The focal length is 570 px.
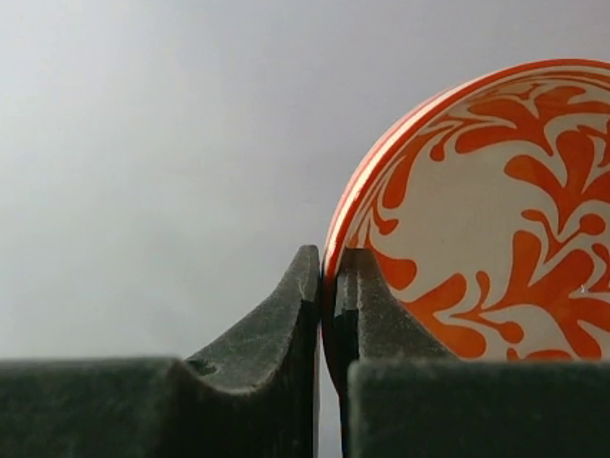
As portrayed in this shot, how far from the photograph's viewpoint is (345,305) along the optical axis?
0.10 meters

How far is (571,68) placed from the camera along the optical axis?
5.44 inches

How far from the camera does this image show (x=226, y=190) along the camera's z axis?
579 mm

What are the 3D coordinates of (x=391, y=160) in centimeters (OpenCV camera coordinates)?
(2.0, -1.6, 13.2)

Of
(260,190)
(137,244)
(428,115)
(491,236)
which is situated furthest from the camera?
(137,244)

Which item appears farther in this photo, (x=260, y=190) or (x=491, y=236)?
(x=260, y=190)

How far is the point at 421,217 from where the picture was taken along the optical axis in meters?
0.16

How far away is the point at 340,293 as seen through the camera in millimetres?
110

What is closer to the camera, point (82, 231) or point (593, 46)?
point (593, 46)

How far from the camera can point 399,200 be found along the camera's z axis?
0.15 m

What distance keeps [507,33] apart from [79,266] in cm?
50.9

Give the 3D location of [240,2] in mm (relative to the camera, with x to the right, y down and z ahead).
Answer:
(-60, -212, 520)

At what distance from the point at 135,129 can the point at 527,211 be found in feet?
1.63

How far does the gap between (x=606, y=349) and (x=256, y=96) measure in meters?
0.43

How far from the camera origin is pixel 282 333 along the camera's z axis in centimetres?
9.1

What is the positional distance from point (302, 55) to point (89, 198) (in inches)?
11.05

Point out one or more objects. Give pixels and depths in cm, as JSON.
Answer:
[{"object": "red-orange patterned bowl", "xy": [546, 214], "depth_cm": 16.4}]

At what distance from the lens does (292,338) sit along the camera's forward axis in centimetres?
8.9
